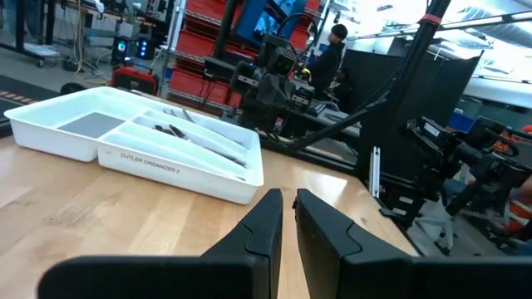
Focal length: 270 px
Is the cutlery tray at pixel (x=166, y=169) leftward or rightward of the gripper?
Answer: It's left for the cutlery tray at pixel (x=166, y=169).
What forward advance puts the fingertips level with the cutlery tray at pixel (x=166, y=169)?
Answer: Around 287 millimeters forward.
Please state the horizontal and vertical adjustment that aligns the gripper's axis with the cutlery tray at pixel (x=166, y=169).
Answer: Move the gripper 169 millimeters left and 113 millimeters down.
